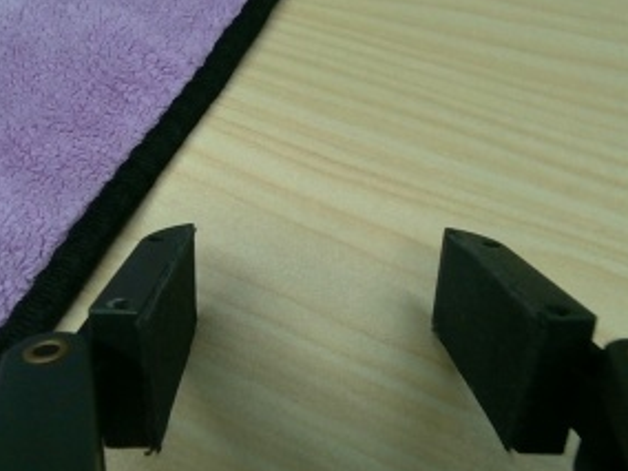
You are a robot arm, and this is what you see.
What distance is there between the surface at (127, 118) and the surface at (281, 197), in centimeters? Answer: approximately 5.1 cm
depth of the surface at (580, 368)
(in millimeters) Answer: approximately 68 mm
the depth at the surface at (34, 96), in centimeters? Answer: approximately 13.4 cm
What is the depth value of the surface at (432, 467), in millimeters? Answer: approximately 96 mm
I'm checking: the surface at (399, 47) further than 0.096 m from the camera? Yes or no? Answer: yes
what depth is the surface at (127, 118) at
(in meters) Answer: approximately 0.132 m
